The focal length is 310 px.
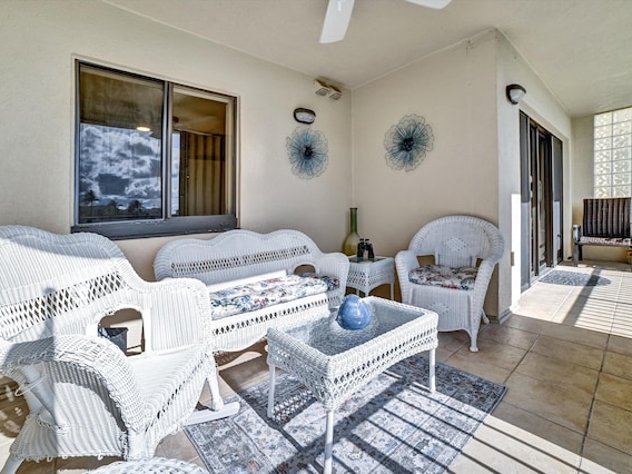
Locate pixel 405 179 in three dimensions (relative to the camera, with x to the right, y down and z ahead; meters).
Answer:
(1.03, -0.66, 3.64)

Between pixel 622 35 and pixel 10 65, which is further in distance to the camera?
pixel 622 35

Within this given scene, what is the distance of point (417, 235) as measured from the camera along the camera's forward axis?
128 inches

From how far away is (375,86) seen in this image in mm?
3903

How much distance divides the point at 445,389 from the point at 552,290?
3077 mm

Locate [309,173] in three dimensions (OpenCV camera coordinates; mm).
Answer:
(-71, -750, 3689)

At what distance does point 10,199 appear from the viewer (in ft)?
6.52

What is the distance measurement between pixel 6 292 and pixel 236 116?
2.36 metres

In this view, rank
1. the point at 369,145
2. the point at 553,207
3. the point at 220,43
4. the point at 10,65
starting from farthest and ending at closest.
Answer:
the point at 553,207 > the point at 369,145 > the point at 220,43 > the point at 10,65

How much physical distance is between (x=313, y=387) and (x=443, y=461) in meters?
0.65

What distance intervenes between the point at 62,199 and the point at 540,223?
5.94 meters

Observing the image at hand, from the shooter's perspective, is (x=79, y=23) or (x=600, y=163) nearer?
(x=79, y=23)

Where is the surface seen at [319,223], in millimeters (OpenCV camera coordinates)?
(48, -170, 3836)

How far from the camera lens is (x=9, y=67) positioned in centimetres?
196

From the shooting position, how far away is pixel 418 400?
1.81 metres

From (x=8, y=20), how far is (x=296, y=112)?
230 centimetres

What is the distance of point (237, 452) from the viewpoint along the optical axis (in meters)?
1.44

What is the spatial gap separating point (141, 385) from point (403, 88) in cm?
371

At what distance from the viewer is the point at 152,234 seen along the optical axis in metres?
2.59

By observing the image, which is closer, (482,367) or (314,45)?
(482,367)

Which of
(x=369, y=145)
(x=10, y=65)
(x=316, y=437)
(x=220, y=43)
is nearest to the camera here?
(x=316, y=437)

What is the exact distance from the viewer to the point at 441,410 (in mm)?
1714

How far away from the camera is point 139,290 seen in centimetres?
168
